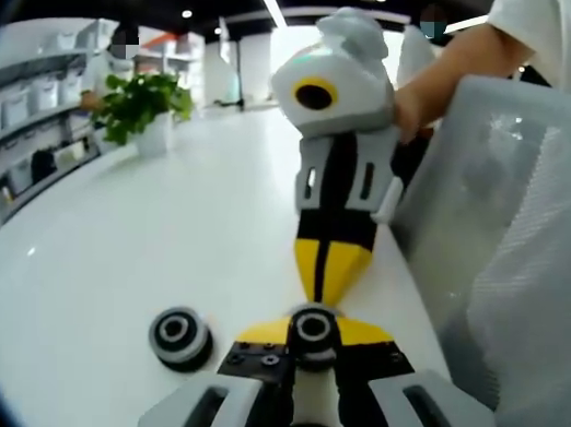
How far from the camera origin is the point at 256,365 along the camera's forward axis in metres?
0.067

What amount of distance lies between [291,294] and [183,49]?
441.9cm

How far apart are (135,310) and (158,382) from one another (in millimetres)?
72

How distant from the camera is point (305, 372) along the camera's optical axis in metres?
0.111

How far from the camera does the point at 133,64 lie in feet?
7.224

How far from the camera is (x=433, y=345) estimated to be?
0.357 feet

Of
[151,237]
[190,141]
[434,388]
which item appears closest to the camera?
[434,388]

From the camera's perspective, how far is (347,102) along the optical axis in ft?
0.410

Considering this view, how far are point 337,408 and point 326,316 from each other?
5.7 cm

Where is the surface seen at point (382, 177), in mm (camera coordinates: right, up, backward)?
(60, 23, -134)

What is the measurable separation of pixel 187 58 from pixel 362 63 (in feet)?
14.157

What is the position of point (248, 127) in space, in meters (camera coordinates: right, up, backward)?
(-0.160, 0.362, -0.929)

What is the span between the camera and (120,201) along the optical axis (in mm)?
355

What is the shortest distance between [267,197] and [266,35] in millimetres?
5413

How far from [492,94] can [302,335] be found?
0.820ft

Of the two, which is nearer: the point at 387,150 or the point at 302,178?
the point at 387,150

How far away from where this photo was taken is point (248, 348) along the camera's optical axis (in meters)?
0.078

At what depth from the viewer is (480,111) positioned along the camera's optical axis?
14.2cm

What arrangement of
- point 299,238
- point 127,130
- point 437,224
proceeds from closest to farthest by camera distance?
point 299,238
point 437,224
point 127,130

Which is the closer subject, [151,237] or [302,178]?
[302,178]

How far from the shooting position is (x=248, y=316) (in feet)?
0.495

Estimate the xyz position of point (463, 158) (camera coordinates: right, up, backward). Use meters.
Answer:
(0.161, 0.051, -0.163)

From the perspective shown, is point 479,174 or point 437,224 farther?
point 437,224
